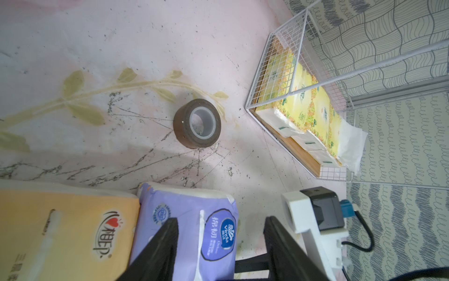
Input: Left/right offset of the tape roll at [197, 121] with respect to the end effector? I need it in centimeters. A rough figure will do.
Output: Probably 3cm to the left.
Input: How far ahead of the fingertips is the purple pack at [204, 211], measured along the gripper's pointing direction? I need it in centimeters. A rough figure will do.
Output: Roughly 4cm.
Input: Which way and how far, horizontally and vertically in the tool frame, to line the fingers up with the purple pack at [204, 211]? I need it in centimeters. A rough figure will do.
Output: You'd move 2cm to the left and 4cm down.
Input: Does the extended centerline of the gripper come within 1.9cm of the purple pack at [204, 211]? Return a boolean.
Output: false
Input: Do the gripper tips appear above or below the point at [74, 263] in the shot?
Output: The gripper tips appear above the point at [74, 263] in the shot.
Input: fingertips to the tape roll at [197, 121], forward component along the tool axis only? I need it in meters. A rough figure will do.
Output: Around 0.12m to go.
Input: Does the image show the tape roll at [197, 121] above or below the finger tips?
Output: In the image, the tape roll at [197, 121] is above the finger tips.
